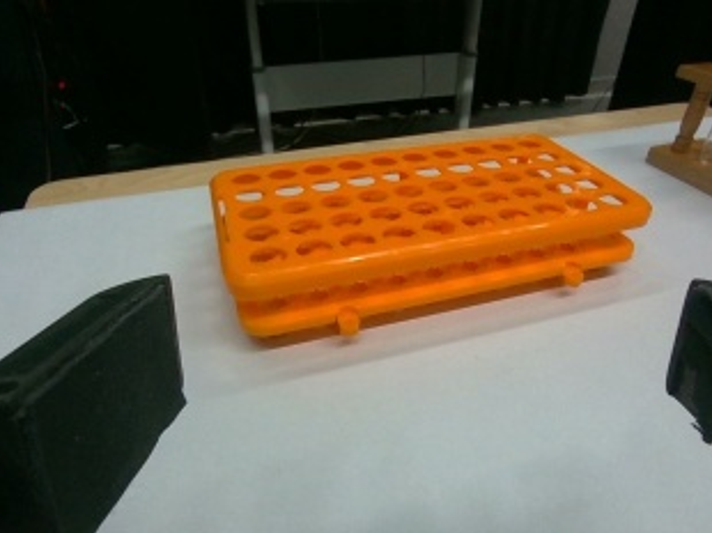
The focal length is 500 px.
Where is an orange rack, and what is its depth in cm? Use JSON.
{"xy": [364, 235], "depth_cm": 26.0}
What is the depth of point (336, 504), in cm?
19.1
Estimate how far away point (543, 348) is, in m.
0.262
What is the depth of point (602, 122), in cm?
60.2
